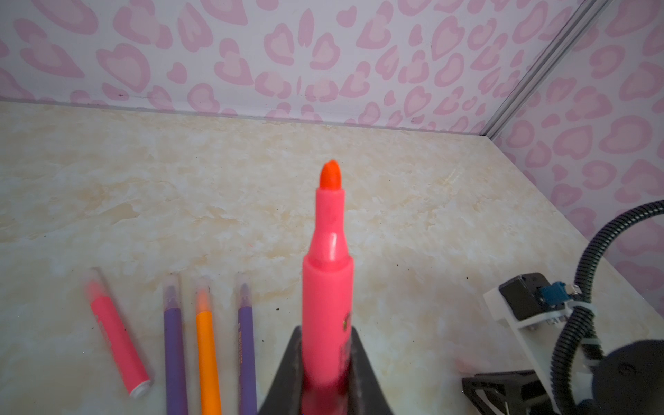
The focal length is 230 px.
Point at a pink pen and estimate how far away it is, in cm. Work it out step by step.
Location: (328, 261)
Edge pixels: (302, 287), (352, 287)
Size in the image = 352 - 302 = 50 px
Actual size ≈ 1.4 cm
Distance = focal length * actual size / size in the image = 230 * 1.4 / 50 = 6.4 cm
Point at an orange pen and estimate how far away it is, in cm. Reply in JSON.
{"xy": [211, 398], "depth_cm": 20.3}
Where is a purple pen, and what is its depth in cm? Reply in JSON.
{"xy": [174, 348], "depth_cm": 21.9}
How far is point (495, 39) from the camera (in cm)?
52.2
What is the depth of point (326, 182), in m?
0.062
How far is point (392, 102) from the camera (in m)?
0.580
